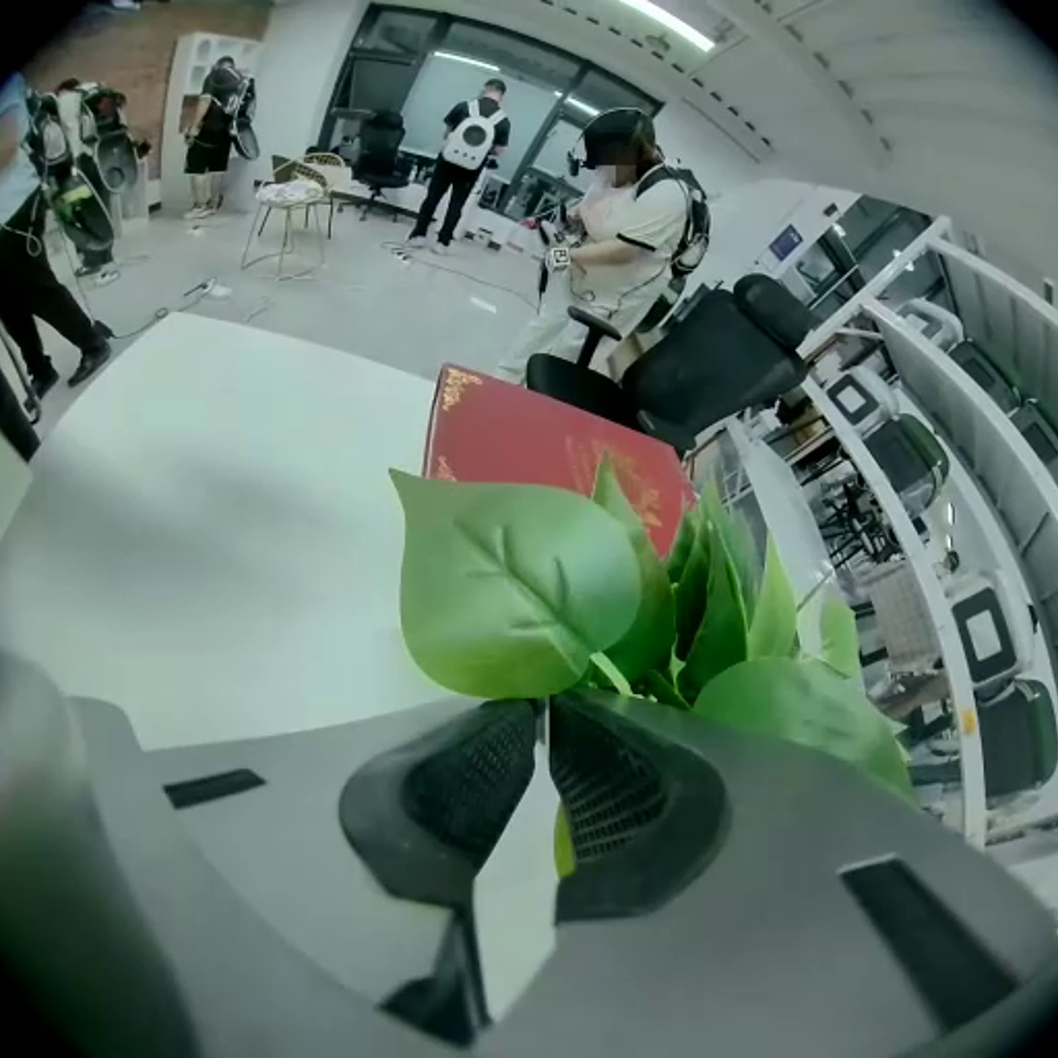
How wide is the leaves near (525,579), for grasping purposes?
around 7.8 cm
